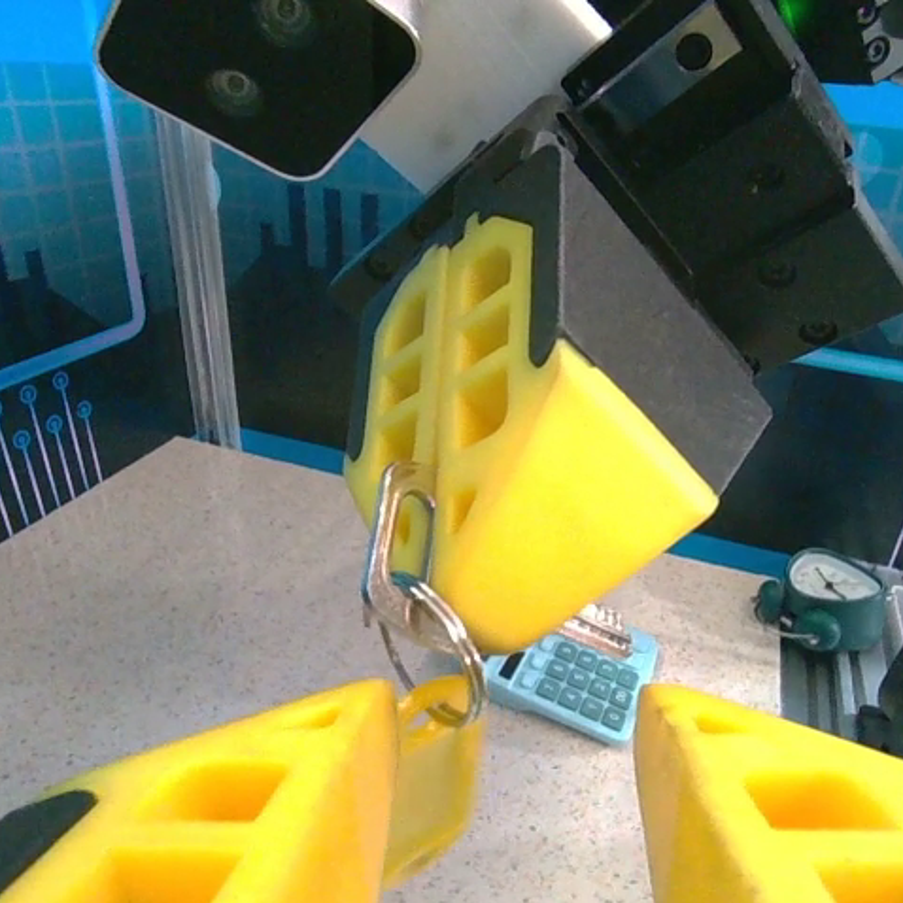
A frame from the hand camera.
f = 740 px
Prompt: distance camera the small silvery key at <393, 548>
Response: 4.1in

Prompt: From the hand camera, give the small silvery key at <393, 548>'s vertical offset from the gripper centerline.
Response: up: 0.5in

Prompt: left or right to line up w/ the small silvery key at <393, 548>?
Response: left

